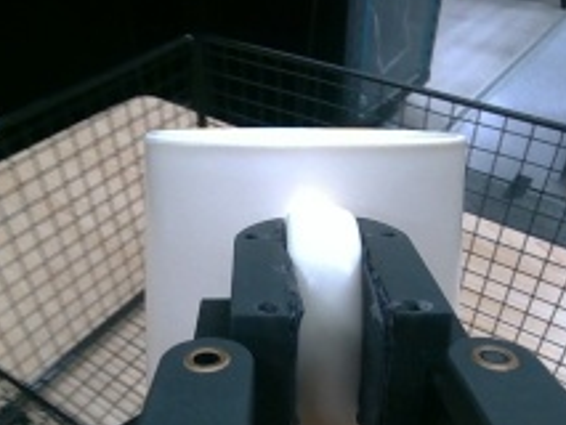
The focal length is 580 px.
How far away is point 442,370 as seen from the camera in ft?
0.23

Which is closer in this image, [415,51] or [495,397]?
[495,397]

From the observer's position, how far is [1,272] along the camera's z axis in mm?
421

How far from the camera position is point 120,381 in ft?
1.12

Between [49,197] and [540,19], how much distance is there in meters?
2.51

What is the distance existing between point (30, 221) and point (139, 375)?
0.20 m

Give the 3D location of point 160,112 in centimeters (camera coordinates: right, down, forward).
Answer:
(-13.0, -10.5, 61.4)

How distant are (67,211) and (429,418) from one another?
17.90 inches

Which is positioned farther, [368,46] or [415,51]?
[415,51]

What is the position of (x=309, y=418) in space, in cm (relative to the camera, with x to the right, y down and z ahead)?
(0.4, 3.1, 8.6)

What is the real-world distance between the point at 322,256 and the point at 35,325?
1.141 ft

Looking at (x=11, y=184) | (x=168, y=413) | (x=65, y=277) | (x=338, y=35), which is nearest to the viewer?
(x=168, y=413)

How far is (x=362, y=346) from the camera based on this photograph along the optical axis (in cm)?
8.4

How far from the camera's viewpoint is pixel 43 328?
37.7 centimetres

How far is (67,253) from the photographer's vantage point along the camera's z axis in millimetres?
435

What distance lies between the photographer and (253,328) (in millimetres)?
72

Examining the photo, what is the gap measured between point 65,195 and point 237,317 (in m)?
0.47

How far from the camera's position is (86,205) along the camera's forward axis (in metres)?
0.49

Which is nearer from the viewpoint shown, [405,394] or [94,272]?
[405,394]

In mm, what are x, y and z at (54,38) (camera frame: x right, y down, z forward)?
(-397, -302, 1002)

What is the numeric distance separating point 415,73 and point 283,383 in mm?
2043

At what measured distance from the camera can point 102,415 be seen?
32.4 cm

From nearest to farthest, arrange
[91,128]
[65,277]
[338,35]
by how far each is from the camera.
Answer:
[65,277] < [91,128] < [338,35]
